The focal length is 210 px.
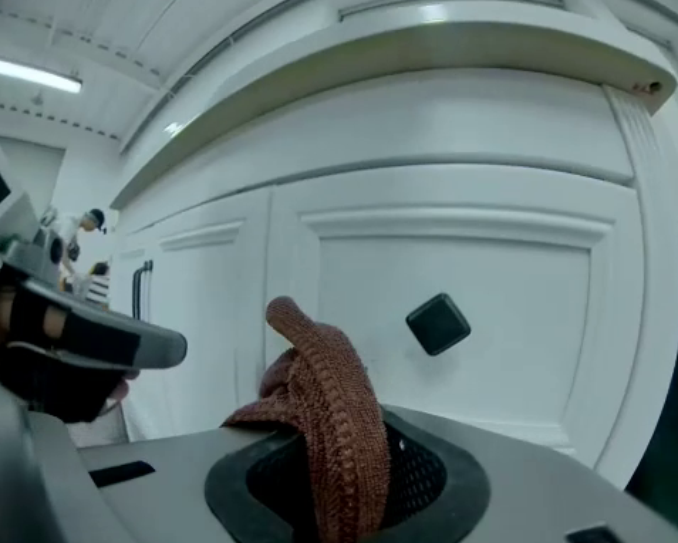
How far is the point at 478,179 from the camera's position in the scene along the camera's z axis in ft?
0.376

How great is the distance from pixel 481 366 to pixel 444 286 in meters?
0.057

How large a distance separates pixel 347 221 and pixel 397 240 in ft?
0.121

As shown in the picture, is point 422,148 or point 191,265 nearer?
point 422,148

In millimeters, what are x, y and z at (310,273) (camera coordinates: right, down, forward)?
(-22, 1, 162)

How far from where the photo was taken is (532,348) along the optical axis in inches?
3.85

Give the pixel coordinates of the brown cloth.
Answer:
(330,415)

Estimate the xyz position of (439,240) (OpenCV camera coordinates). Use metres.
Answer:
(0.064, -0.020, 0.129)

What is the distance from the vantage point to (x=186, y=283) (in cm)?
24.4

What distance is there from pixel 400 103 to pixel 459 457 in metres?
0.212

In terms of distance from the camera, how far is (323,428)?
60 mm

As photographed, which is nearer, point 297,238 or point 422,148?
point 422,148

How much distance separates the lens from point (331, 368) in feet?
0.240

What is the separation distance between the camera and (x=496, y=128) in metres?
0.112

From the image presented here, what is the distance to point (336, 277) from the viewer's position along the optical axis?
0.156m

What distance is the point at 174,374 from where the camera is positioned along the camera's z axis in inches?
9.77

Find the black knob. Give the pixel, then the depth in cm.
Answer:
(439,324), 11.0 cm

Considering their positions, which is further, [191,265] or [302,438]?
[191,265]

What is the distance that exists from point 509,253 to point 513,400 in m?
0.094

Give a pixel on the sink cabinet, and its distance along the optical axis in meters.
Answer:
(483, 259), 0.117 meters
